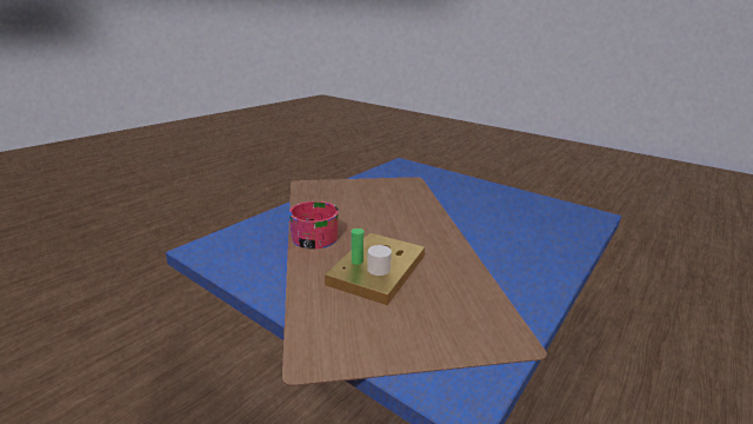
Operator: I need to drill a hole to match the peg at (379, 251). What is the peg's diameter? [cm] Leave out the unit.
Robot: 4
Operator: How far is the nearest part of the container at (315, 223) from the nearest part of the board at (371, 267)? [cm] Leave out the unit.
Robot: 5
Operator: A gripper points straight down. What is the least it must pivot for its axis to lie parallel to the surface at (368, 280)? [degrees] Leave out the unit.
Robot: 88
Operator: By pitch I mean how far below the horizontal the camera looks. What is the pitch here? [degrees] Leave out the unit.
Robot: 25
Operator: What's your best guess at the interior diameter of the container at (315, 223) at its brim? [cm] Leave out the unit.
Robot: 8
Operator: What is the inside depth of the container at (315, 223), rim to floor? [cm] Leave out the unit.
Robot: 5
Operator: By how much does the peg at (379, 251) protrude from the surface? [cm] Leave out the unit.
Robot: 3
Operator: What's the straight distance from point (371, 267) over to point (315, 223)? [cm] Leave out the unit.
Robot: 14
